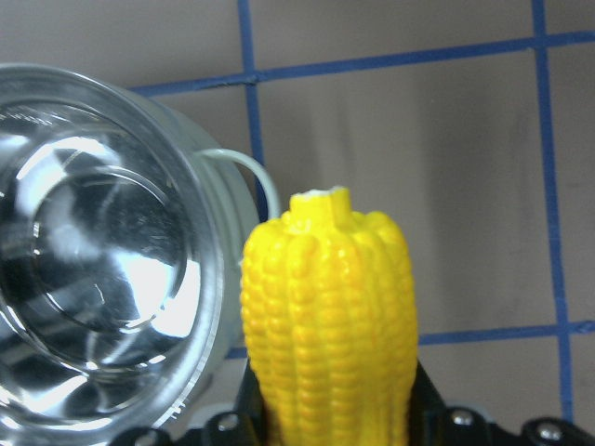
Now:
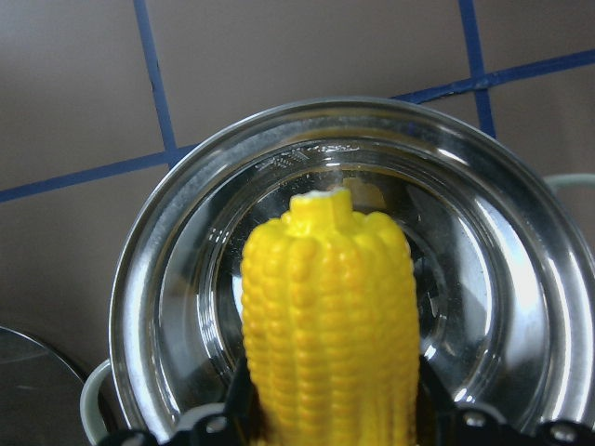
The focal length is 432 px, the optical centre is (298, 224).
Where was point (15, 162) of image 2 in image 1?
out of view
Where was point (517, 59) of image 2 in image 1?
[282, 61]
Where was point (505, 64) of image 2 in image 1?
[272, 64]
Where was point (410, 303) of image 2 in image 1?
moved
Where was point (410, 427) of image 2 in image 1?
moved
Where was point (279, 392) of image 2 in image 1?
moved
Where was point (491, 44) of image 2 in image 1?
[262, 45]
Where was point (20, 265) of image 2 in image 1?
out of view
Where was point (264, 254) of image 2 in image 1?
moved
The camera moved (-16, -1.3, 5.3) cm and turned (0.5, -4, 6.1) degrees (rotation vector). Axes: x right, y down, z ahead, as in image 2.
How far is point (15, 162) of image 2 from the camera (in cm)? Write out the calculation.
In image 1: out of view, so can't triangulate
Estimated depth ≈ 36.8 cm
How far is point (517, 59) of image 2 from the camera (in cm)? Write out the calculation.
In image 1: (282, 61)
Lens distortion: small
With the camera's turn undone = (282, 61) rotated by (-0.5, 4, -6.1) degrees = (295, 67)
Disparity in x = 295 − 517 = -222 px
Pixels from centre = 295 − 298 = -3 px
Depth = (focal length × move right − pixels from centre × move ahead) ÷ disparity = (432 × (-16) − (-3) × 5.3) ÷ (-222) = (-6912 − (-15.9)) ÷ (-222) = -6896.1 ÷ (-222) = 31.1 cm
